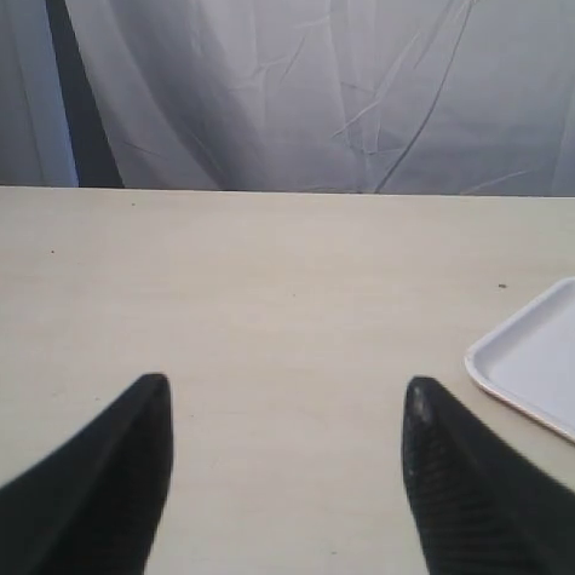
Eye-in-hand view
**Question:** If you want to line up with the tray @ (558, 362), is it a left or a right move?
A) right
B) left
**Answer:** A

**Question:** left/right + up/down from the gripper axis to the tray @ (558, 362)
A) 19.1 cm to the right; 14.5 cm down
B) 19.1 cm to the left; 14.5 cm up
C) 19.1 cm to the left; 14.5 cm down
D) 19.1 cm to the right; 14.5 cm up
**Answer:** A

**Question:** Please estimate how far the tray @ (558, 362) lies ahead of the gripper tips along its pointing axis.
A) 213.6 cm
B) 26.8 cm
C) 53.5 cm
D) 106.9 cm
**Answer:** B

